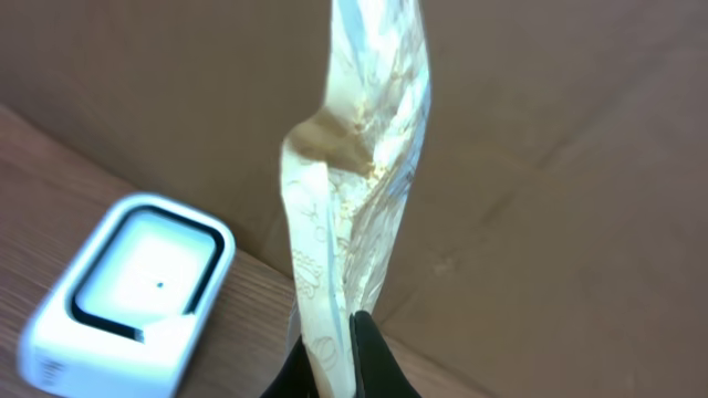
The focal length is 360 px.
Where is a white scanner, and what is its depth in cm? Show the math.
Location: (112, 333)
Edges: (63, 275), (199, 334)
Apparent size = √((199 - 63)² + (334 - 275)²) = 148 px
True size ≈ 9.0 cm
Distance = focal length × true size / apparent size = 360 × 9.0 / 148 = 21.9 cm
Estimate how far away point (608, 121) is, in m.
0.204
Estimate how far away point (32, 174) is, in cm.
32.8
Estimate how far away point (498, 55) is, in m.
0.203
